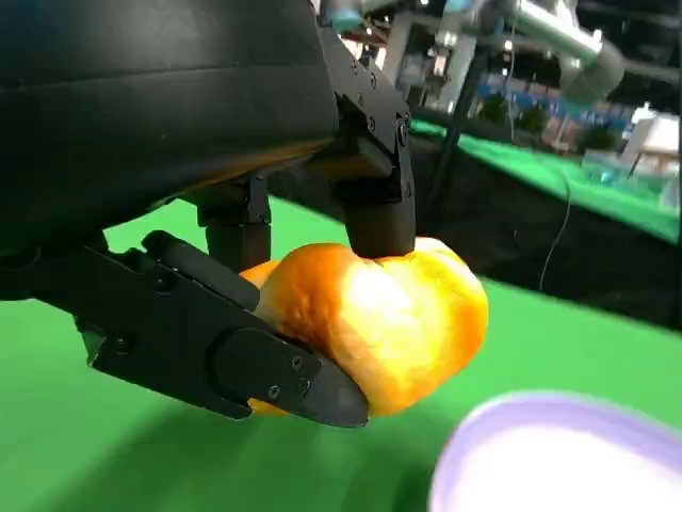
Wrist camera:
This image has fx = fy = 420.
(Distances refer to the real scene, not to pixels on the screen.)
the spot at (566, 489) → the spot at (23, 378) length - 24.1 centimeters
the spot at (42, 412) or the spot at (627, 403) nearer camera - the spot at (42, 412)
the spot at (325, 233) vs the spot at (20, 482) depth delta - 31.2 centimeters
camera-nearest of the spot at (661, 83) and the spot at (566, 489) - the spot at (566, 489)
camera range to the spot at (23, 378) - 17.7 centimeters
